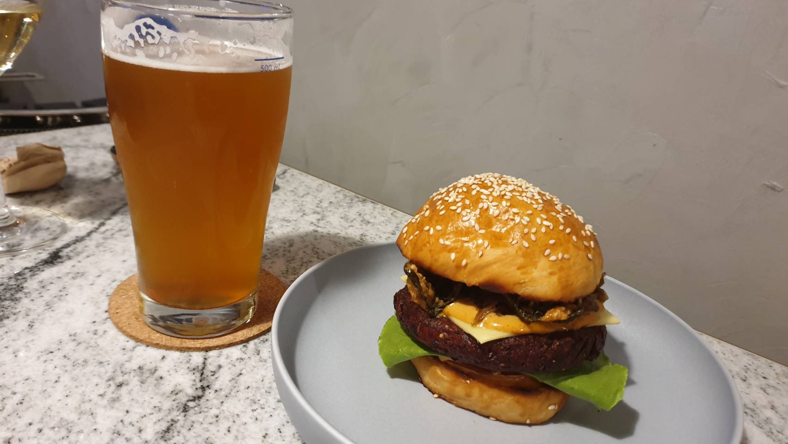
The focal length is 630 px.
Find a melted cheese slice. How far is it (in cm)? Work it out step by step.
Location: (515, 323)
Edges: (441, 314), (619, 322)
Apparent size = √((619 - 441)² + (322 - 314)²) = 178 px
True size ≈ 8.7 cm
Distance = focal length × true size / apparent size = 630 × 8.7 / 178 = 30.8 cm
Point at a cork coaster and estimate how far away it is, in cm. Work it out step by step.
Location: (159, 341)
Edges: (112, 320), (273, 314)
Apparent size = √((273 - 112)² + (320 - 314)²) = 161 px
True size ≈ 8.8 cm
Distance = focal length × true size / apparent size = 630 × 8.8 / 161 = 34.4 cm
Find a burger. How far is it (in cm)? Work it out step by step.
Location: (503, 304)
Edges: (445, 188), (558, 410)
Apparent size = √((558 - 445)² + (410 - 188)²) = 249 px
True size ≈ 12.3 cm
Distance = focal length × true size / apparent size = 630 × 12.3 / 249 = 31.1 cm
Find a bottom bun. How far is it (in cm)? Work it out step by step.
Location: (489, 391)
Edges: (410, 361), (560, 409)
Apparent size = √((560 - 410)² + (409 - 361)²) = 157 px
True size ≈ 7.7 cm
Distance = focal length × true size / apparent size = 630 × 7.7 / 157 = 30.9 cm
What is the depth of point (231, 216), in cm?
32.0
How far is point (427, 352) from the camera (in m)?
0.320
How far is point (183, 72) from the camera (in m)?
0.279
